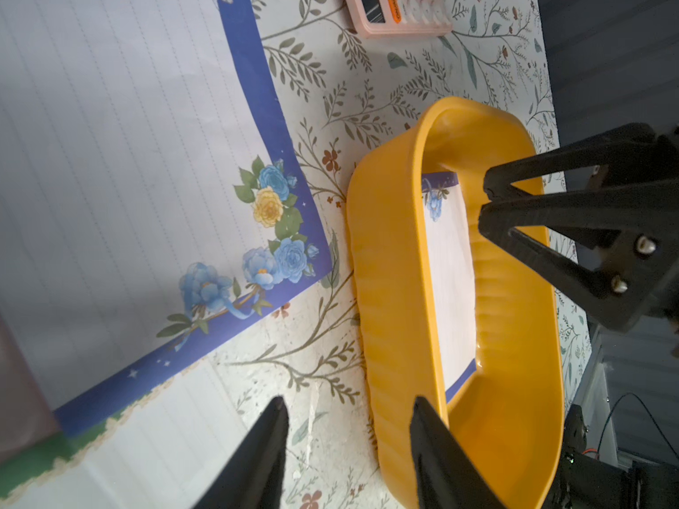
Operator: Operator check: the pink calculator at <396, 6> left or right of TCP?
Robot: Right
Operator: Distance of the pink calculator at <396, 6> from the lens?
Robot: 8.0 in
